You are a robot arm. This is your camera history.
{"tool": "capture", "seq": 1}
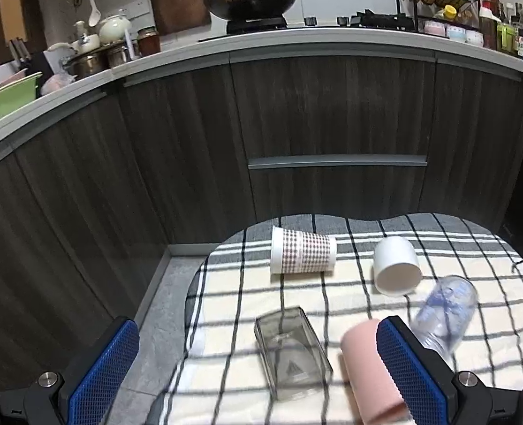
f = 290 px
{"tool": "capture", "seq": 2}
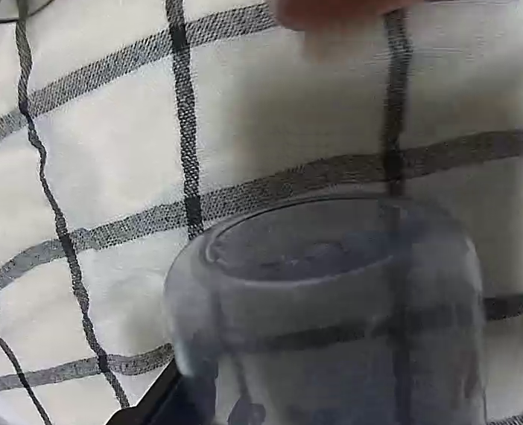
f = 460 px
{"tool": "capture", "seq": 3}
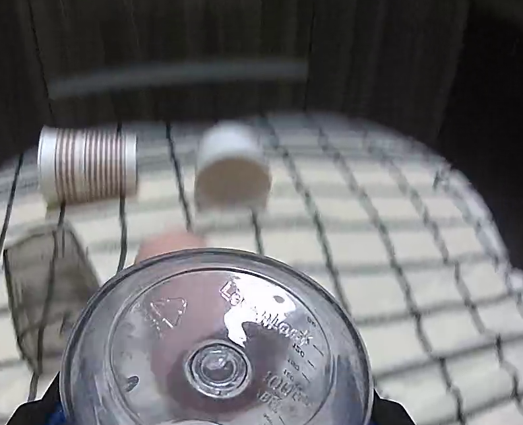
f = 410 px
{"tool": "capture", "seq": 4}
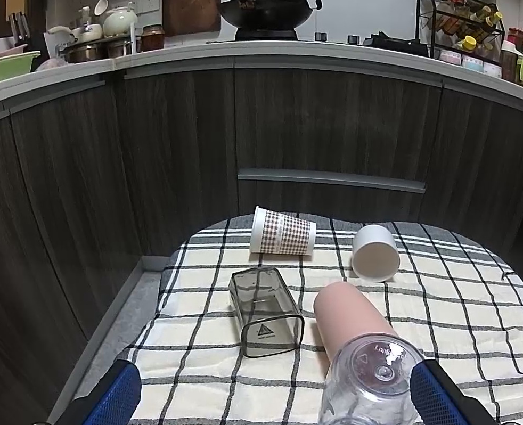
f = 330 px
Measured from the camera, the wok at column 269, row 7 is 36.2 inches away.
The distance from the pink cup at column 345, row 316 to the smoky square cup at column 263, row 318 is 3.2 inches.
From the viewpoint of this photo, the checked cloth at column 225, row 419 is 10.1 inches away.
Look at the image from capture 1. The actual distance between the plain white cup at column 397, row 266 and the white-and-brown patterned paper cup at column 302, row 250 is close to 5.2 inches.
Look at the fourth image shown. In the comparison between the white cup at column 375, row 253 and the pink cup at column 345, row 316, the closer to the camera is the pink cup.
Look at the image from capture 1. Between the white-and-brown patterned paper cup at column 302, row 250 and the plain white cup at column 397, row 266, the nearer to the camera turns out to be the plain white cup.
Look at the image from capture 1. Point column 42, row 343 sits 17.9 inches from the camera.
